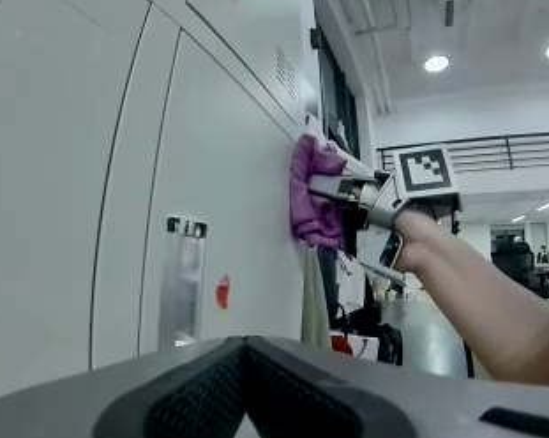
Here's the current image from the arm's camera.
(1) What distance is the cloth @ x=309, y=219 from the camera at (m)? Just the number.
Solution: 0.366
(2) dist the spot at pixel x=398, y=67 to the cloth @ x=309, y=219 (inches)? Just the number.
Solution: 247.6
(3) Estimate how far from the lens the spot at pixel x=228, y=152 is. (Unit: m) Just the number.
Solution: 0.235
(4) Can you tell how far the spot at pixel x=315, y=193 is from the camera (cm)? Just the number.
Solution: 37.0
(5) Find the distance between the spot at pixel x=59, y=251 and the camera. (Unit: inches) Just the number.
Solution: 4.0
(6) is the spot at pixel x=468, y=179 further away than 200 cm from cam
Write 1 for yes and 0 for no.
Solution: 1
